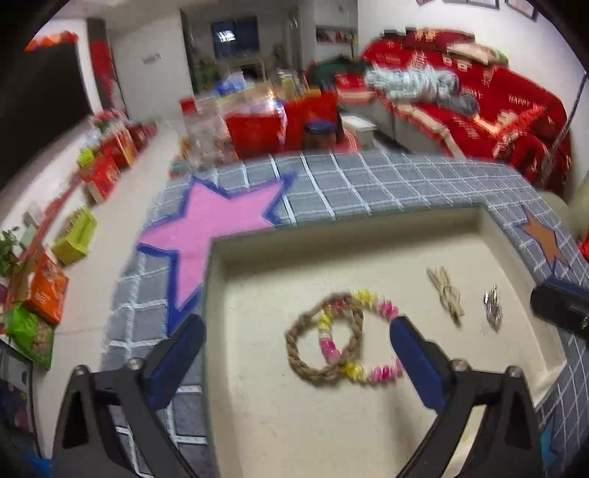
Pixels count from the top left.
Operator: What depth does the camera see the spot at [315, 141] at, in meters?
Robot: 0.584 meters
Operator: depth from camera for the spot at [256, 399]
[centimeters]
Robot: 12.5 centimeters
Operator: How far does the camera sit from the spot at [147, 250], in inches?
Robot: 8.5 inches
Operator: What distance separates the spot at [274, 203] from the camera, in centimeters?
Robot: 25.8 centimeters
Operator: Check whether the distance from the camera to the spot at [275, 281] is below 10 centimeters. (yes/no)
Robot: No
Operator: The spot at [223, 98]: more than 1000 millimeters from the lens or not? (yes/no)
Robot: No
